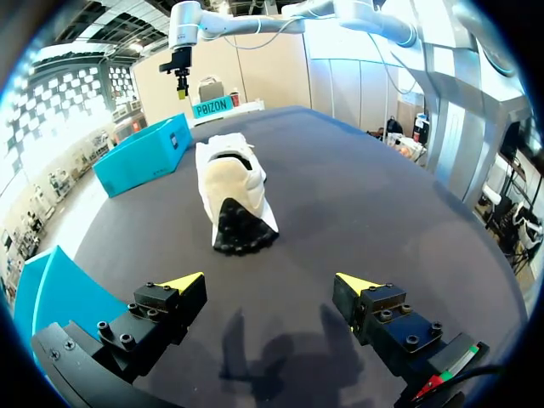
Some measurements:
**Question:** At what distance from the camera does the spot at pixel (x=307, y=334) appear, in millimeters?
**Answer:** About 143 mm.

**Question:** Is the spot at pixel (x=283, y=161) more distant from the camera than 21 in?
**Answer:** Nope.

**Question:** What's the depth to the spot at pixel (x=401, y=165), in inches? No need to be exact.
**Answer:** About 14 in.

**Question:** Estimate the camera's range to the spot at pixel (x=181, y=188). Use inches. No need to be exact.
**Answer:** About 16 in.

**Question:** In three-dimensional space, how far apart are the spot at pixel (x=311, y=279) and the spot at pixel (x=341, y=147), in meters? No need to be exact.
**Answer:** About 0.38 m.

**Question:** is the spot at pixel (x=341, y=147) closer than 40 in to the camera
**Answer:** Yep.

